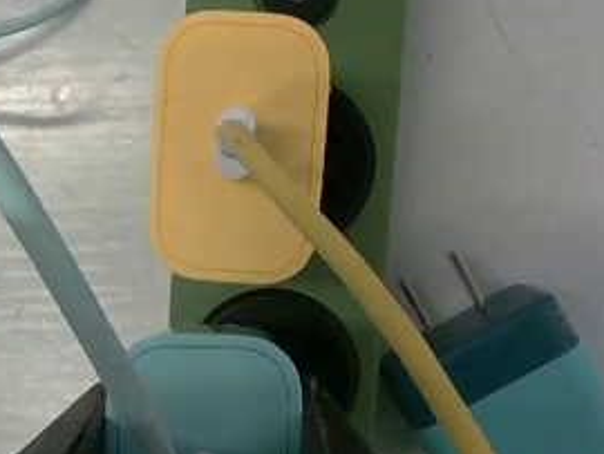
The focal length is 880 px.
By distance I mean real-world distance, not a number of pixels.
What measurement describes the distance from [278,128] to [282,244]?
18mm

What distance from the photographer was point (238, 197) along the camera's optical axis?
5.53 inches

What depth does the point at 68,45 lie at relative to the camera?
0.691 ft

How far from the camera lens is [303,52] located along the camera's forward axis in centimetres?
14.0

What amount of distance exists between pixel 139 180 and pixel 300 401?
96mm

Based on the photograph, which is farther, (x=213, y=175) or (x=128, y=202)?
(x=128, y=202)

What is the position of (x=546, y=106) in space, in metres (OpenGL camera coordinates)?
(0.058, 0.028, -0.215)

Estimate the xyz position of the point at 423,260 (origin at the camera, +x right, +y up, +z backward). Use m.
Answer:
(0.029, -0.008, -0.215)

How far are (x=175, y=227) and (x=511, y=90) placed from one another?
0.349 ft

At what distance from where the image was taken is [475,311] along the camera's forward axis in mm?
208

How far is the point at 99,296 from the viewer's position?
212 mm

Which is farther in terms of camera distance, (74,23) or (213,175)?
(74,23)

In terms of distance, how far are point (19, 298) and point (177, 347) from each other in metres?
0.098

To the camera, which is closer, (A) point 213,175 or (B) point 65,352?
(A) point 213,175

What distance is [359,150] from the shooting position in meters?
0.184

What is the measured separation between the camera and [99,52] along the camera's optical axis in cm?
21.1

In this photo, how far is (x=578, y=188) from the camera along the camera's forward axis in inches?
8.52

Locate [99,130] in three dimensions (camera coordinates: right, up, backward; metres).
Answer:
(-0.049, 0.023, -0.212)

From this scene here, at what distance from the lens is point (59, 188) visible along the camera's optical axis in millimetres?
212

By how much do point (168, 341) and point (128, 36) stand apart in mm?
105
